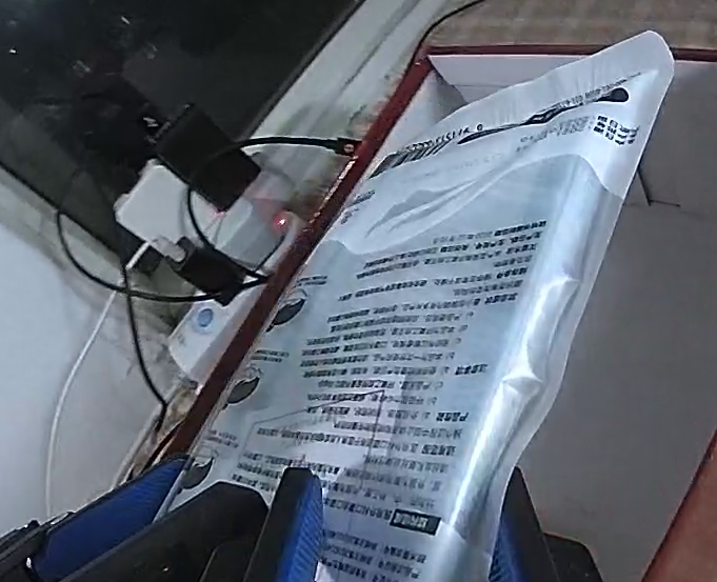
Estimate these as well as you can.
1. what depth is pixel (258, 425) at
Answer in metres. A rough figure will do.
Roughly 0.16 m.
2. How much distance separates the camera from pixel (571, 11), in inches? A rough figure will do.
The camera is 16 in from pixel (571, 11).
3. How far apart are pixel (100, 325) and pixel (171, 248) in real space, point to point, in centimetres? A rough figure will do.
Best guess: 7 cm.
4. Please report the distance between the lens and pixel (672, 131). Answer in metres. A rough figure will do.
Depth: 0.24 m.
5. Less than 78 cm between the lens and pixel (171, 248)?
yes
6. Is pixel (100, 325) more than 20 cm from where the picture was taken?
yes
